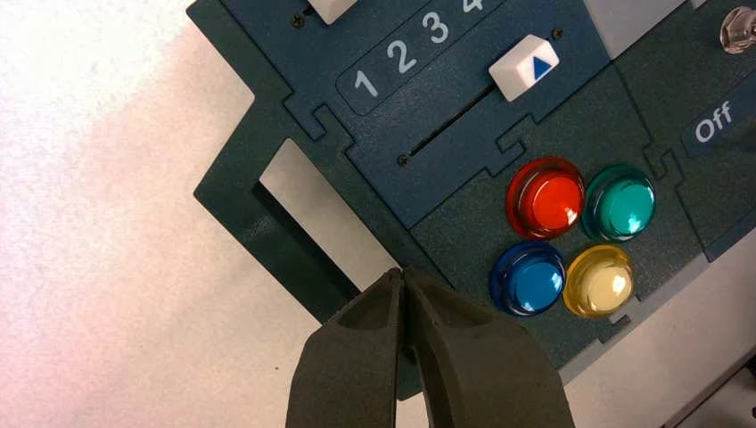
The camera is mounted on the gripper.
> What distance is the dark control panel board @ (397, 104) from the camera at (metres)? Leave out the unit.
0.132
